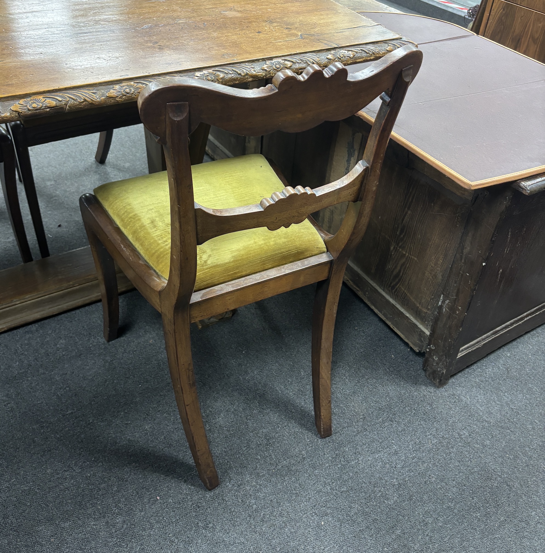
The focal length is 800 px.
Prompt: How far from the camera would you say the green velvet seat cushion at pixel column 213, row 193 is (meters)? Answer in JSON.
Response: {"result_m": 1.69}

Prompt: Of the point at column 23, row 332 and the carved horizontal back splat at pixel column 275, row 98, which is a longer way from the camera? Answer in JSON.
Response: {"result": "point at column 23, row 332"}

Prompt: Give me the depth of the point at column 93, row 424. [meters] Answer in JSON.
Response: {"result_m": 1.88}

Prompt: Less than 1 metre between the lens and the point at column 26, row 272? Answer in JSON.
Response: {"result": false}

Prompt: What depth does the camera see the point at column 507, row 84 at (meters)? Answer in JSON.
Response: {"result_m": 2.07}

